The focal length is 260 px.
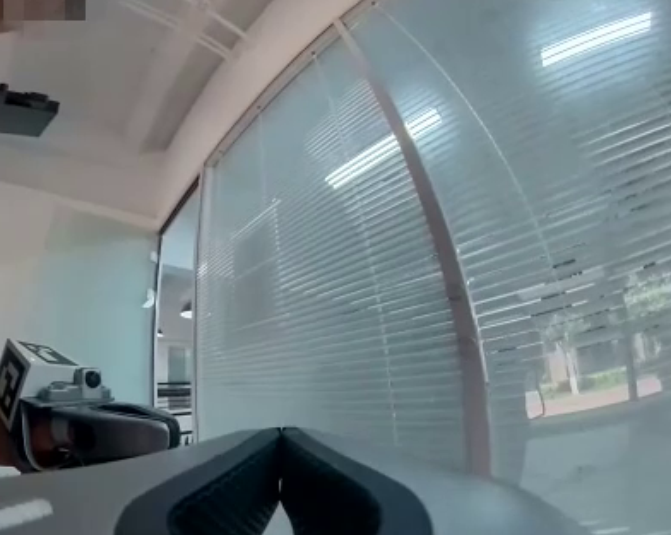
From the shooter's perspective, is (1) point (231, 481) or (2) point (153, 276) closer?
(1) point (231, 481)

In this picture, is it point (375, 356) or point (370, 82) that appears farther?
point (370, 82)

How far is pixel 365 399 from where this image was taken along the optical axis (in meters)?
0.546

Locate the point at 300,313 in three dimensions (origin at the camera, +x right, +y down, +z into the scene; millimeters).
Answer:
(-99, 132, 728)

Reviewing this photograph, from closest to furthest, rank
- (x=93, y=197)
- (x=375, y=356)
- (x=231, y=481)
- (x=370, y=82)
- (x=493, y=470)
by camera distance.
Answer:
(x=231, y=481) → (x=493, y=470) → (x=375, y=356) → (x=370, y=82) → (x=93, y=197)

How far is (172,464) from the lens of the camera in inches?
2.09

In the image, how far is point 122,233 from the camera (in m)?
1.611

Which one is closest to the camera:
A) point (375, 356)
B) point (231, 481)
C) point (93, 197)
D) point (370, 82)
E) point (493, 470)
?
point (231, 481)

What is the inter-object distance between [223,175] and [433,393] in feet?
4.361

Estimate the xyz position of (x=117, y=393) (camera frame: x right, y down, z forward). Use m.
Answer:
(-1.402, 0.803, 1.178)

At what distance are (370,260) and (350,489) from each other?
23.54 inches

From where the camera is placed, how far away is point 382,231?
0.648 meters

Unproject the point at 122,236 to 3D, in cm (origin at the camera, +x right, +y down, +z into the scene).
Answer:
(-162.5, -29.6, 160.3)

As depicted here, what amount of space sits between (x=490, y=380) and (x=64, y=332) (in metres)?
2.109

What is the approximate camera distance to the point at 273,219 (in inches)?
35.88

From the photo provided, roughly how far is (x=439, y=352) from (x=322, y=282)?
350 mm

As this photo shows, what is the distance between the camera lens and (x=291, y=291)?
77.0 cm

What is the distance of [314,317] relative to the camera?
0.696 m

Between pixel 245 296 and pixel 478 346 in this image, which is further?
pixel 245 296

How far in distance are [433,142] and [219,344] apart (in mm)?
968

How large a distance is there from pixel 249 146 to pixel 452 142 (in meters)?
0.940

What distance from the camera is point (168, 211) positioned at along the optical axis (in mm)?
1683

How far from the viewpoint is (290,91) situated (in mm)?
1082
